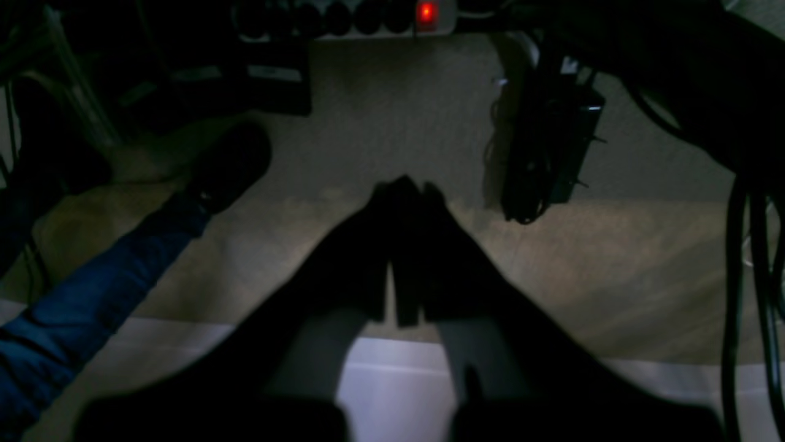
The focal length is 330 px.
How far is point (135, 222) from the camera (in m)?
0.87
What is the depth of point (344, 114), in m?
0.65
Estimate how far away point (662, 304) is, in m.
0.90
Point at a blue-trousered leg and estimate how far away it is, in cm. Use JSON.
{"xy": [92, 294], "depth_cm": 46.4}
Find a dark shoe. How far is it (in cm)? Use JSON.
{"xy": [230, 162], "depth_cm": 63.6}
